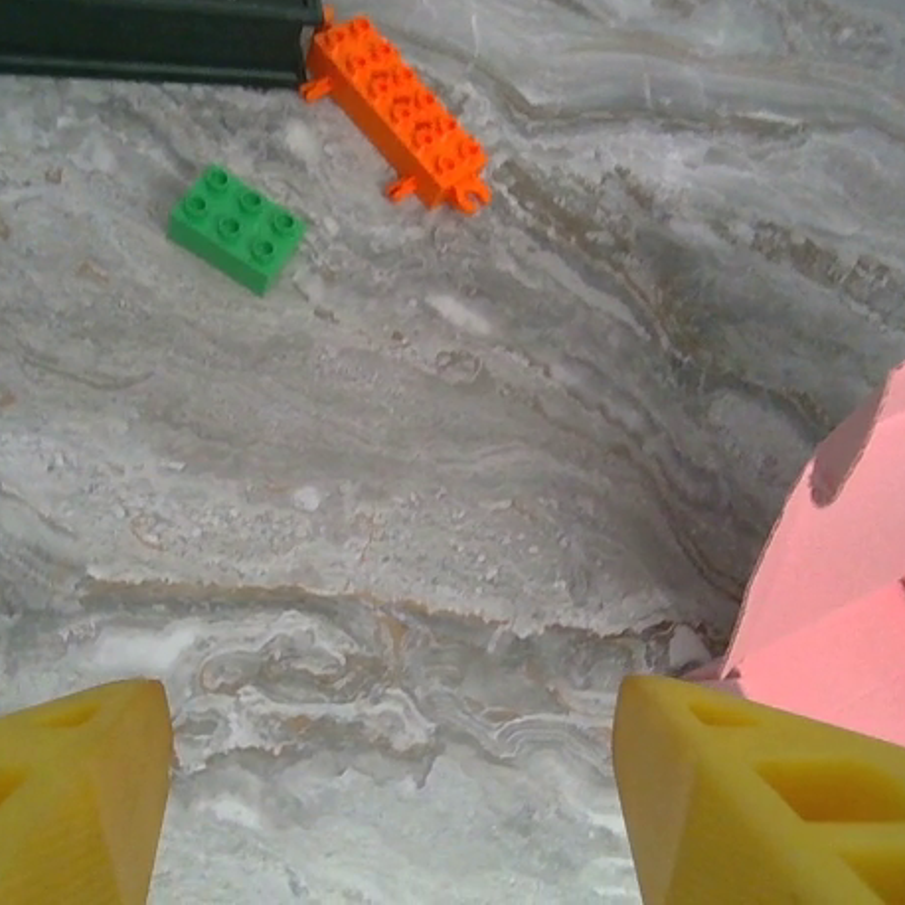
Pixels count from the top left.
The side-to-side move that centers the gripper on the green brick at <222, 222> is 0.068 meters to the left.
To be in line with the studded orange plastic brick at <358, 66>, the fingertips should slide 0.015 meters to the left.
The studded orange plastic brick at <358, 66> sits 0.361 meters from the camera.
